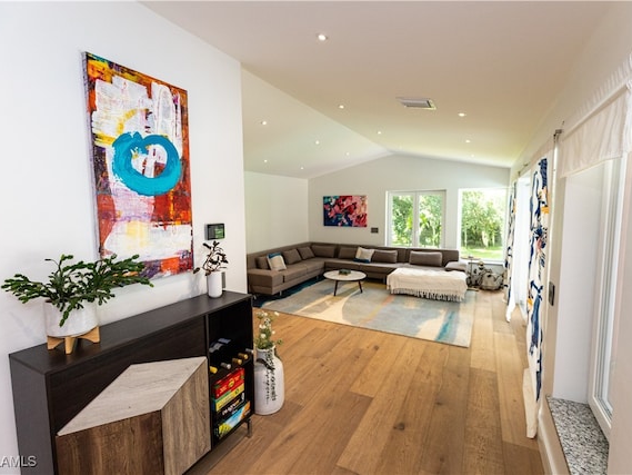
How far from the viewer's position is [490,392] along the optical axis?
108 inches

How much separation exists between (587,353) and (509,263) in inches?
135

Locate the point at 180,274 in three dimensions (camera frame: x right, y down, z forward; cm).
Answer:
(-87, 23, 202)

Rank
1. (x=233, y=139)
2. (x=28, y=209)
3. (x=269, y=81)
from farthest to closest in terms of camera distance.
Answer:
(x=269, y=81)
(x=233, y=139)
(x=28, y=209)

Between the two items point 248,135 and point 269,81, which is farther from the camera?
point 248,135

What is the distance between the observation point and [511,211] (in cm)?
504

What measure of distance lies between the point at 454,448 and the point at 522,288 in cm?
359

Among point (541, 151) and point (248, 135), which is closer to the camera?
point (541, 151)

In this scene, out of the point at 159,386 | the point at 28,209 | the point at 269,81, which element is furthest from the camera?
the point at 269,81

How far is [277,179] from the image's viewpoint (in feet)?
23.6

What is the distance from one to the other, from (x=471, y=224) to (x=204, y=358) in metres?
6.56

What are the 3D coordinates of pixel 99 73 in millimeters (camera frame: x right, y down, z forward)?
(-1050, -792, 1528)

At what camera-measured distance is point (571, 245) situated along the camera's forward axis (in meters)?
1.79

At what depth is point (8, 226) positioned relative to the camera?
4.16 ft

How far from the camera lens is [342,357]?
3.38 metres

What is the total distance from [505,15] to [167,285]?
88.9 inches

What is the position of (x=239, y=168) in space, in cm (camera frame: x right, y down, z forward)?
(-61, -55, 250)

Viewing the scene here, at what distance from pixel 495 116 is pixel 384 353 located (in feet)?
8.66

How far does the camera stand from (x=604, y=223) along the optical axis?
5.49 ft

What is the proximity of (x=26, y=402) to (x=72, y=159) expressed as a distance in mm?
1041

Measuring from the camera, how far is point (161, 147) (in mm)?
1825

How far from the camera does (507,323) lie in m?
4.34
